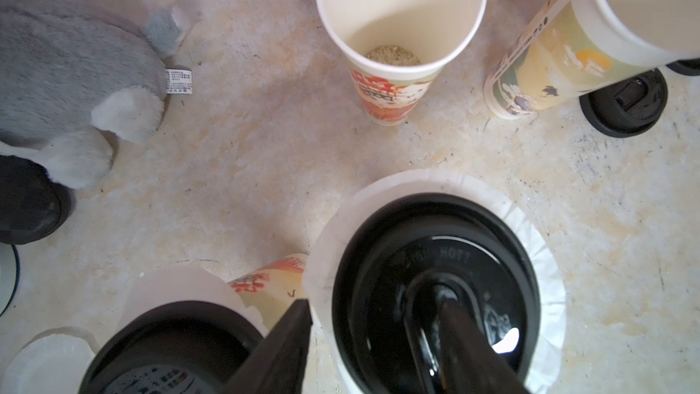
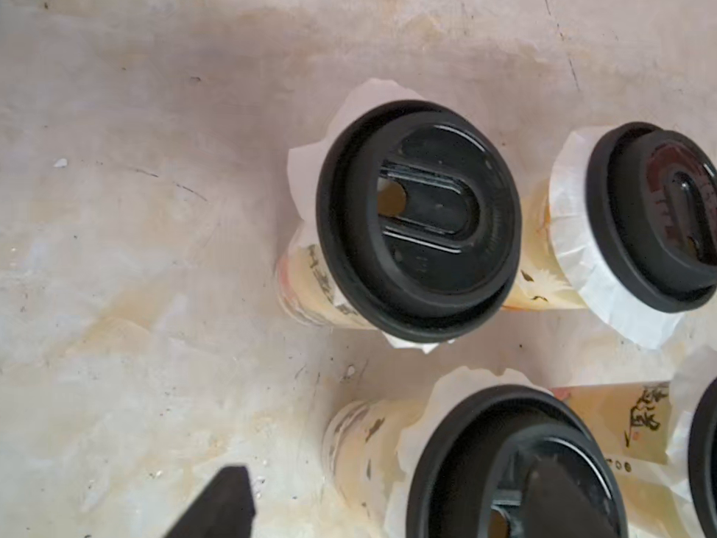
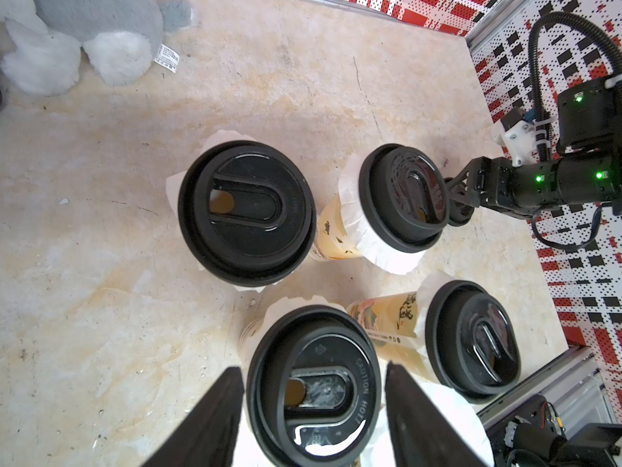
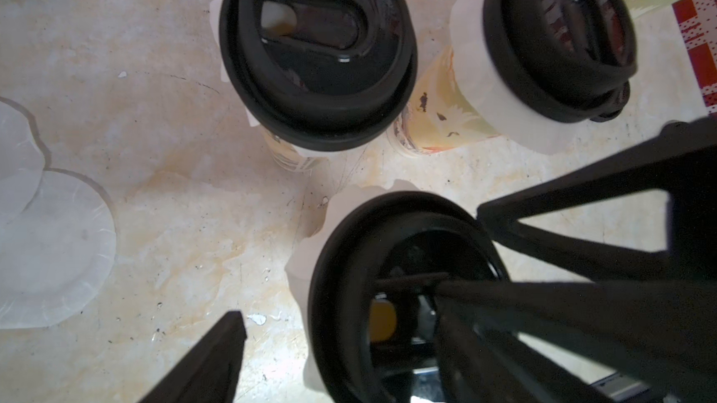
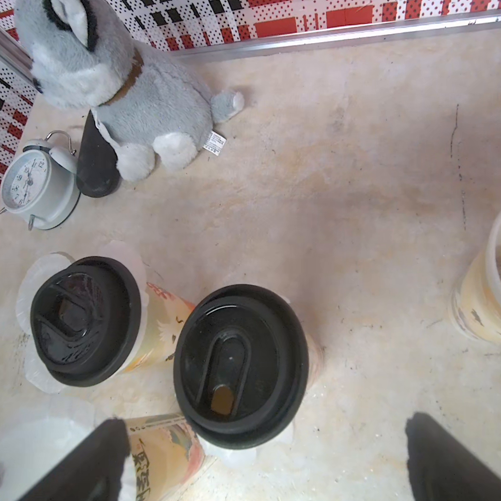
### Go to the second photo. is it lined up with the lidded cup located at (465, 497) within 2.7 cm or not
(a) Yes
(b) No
(b)

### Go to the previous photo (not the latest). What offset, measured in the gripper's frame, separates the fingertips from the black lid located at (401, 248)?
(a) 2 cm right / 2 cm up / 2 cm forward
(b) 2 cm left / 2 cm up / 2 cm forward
(a)

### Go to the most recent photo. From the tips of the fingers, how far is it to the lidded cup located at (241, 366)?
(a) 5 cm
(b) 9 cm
(b)

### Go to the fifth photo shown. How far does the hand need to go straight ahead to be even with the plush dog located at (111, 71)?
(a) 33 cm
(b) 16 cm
(a)

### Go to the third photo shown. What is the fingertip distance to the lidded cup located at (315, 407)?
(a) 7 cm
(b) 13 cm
(a)

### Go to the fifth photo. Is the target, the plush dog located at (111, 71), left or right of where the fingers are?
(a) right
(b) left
(b)

